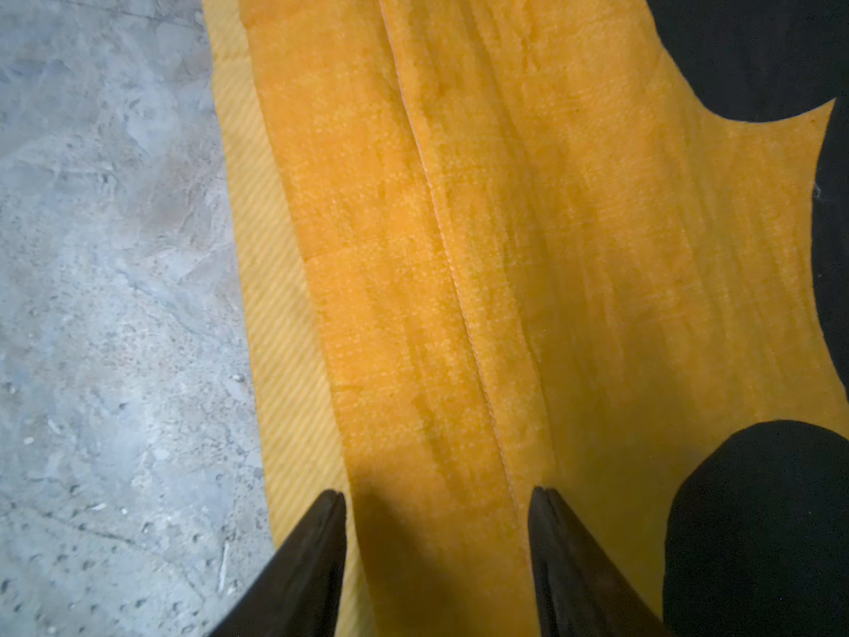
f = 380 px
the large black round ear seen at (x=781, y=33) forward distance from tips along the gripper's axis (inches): 4
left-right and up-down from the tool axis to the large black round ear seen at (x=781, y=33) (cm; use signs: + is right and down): 13, -11
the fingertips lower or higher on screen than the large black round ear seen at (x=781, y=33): lower
